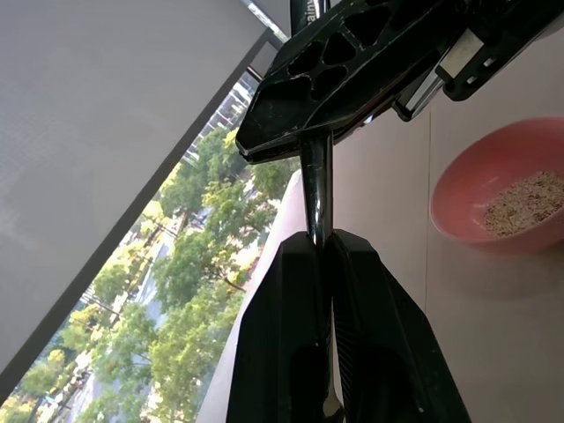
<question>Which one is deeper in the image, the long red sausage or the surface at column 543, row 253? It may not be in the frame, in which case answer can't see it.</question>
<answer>can't see it</answer>
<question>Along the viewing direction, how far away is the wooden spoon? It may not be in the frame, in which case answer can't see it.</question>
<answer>can't see it</answer>
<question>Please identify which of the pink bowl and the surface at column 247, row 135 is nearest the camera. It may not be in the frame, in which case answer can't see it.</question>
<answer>The surface at column 247, row 135</answer>
